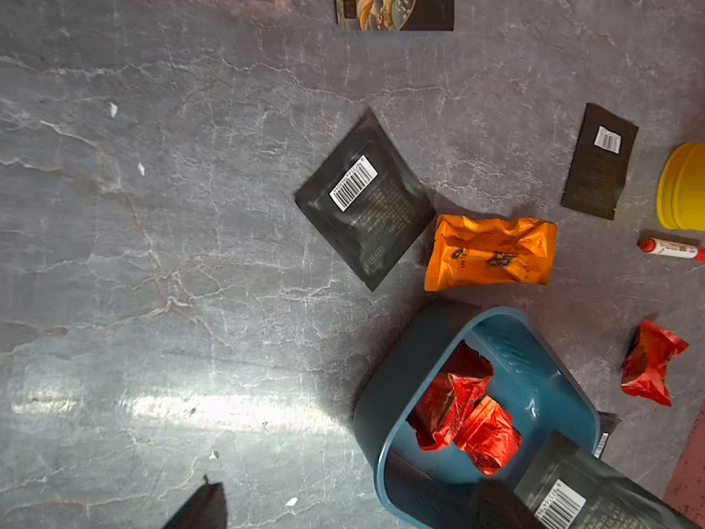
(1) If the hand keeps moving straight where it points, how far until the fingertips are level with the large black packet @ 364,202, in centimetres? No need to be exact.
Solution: 20 centimetres
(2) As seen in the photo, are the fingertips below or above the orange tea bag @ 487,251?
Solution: below
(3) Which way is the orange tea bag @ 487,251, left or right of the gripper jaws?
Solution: right
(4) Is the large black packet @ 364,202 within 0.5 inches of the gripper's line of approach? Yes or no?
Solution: no
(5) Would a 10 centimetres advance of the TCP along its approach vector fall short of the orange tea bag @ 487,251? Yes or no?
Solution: yes
